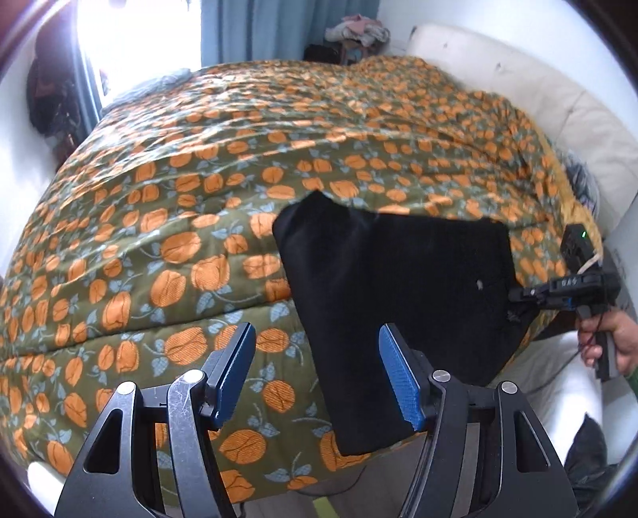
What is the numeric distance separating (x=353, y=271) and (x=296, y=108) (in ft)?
2.072

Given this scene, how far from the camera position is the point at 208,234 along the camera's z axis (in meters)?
0.303

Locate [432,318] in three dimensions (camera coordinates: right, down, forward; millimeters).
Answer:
(117, 55, 224)

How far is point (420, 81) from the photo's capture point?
2.962ft

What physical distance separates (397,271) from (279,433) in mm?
194

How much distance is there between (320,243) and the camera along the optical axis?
260 mm

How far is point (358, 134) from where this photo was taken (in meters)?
0.486

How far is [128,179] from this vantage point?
1.175 feet

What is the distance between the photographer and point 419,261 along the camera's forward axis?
255 millimetres

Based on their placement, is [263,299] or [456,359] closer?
[456,359]

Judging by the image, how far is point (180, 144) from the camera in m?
0.431

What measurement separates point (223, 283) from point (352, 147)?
1.260 feet

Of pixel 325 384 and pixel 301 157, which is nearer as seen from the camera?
pixel 325 384

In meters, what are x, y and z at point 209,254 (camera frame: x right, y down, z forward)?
(-0.130, -0.012, 0.282)

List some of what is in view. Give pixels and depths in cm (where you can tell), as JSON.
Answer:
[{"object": "black pants", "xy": [398, 287], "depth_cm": 23.6}, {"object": "white headboard", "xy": [518, 80]}, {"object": "bright window", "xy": [147, 38]}]

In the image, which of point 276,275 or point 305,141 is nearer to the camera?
point 276,275

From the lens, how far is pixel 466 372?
194mm

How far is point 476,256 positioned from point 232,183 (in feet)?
1.257
